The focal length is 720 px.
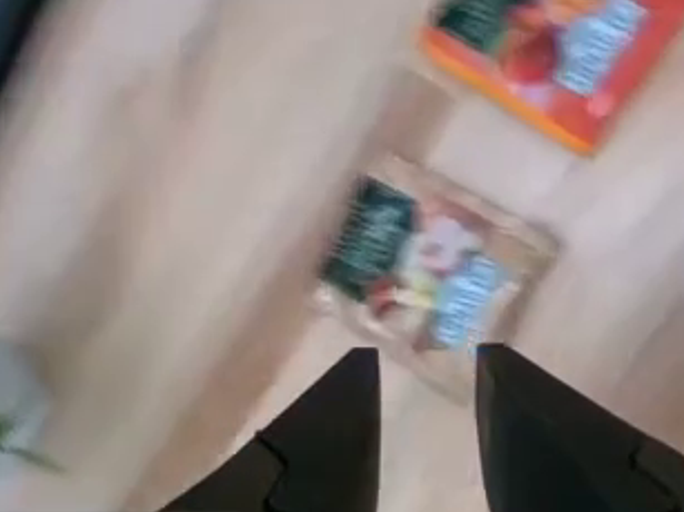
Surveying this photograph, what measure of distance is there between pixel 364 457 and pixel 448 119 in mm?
198

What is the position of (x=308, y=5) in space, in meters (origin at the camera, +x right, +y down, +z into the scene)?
(-0.013, -0.101, 0.291)

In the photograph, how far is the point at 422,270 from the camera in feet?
0.838

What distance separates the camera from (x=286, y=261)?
0.292m

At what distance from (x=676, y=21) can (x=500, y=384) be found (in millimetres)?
177

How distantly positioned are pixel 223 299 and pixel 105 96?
0.123m

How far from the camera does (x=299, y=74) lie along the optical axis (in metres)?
0.292

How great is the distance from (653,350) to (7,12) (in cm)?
33.9

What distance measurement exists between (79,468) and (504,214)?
241 mm

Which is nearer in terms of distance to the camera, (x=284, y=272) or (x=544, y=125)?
(x=544, y=125)

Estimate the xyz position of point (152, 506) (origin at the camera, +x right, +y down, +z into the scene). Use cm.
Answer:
(-8.5, 11.2, 32.5)

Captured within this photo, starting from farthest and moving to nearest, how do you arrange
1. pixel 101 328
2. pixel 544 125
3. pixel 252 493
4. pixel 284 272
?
pixel 101 328 > pixel 284 272 > pixel 544 125 > pixel 252 493

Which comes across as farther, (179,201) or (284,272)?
(179,201)

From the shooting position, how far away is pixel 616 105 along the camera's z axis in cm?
22.6

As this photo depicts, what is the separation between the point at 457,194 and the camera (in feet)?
0.827

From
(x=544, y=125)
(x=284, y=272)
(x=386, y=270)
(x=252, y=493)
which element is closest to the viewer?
(x=252, y=493)

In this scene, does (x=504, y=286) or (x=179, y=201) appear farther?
(x=179, y=201)

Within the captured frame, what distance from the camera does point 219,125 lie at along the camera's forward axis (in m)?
0.313

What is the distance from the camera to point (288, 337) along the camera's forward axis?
0.289 metres

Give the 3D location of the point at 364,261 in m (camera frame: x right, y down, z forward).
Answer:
(0.008, 0.002, 0.268)

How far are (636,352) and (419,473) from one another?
8.7cm

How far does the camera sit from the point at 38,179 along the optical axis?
375 millimetres

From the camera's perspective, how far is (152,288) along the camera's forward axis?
12.99 inches
